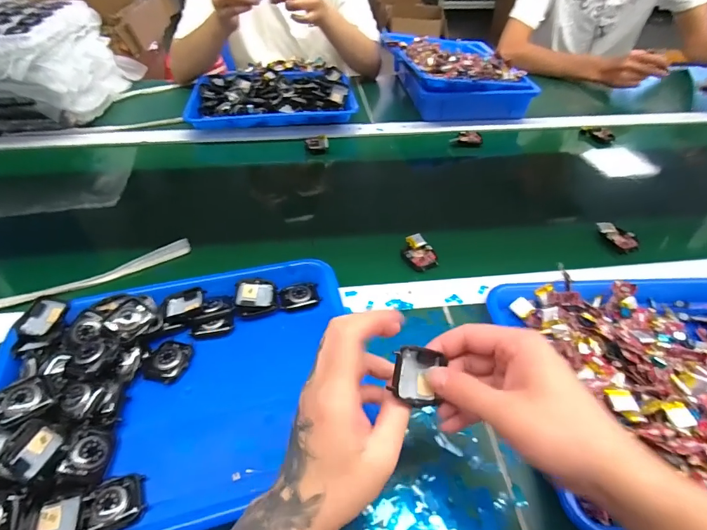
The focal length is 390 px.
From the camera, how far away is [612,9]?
0.99 m

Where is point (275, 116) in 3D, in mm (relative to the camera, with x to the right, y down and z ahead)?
(-147, -279, 729)

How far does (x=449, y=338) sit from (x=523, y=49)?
0.98 m

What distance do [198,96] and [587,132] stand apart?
777 mm

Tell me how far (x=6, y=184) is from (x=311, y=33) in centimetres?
75.0

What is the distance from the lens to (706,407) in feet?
1.10

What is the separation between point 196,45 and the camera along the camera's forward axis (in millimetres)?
781

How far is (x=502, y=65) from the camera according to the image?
78.1 cm

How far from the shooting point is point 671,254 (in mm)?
1253

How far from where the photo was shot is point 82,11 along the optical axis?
0.78 meters

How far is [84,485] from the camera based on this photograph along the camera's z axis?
0.31 m

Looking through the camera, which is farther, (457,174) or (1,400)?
(457,174)

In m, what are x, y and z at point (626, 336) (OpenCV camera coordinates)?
(0.268, 0.071, 0.380)

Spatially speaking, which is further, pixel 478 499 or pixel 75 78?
pixel 75 78

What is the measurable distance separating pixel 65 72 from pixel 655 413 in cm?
96.0

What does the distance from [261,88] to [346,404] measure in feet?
2.50

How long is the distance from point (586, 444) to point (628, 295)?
304 millimetres

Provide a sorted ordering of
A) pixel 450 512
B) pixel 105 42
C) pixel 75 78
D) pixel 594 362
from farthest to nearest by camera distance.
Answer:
pixel 105 42 > pixel 75 78 > pixel 594 362 > pixel 450 512

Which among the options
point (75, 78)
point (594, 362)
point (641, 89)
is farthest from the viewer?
point (641, 89)

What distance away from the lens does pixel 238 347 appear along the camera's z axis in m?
0.42

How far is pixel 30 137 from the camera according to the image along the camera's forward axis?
0.73m

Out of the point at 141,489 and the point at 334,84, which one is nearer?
the point at 141,489

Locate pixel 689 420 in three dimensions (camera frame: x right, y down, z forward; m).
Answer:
(0.281, 0.130, 0.324)
